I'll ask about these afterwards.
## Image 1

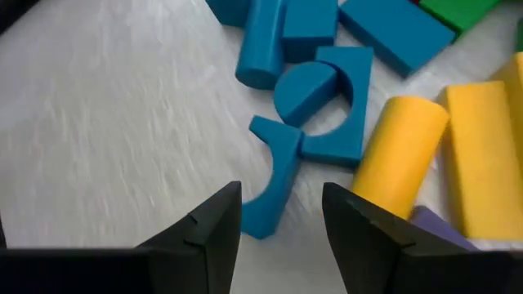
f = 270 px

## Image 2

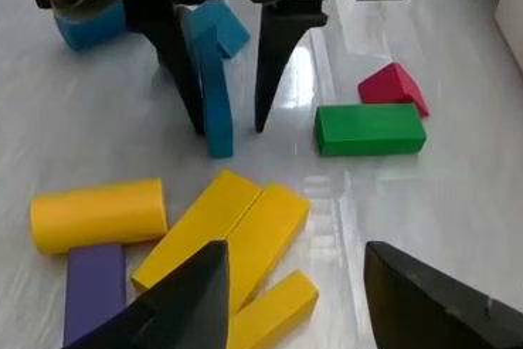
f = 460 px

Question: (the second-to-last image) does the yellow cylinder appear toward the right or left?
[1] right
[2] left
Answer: 1

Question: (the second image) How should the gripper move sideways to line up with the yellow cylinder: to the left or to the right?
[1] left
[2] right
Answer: 1

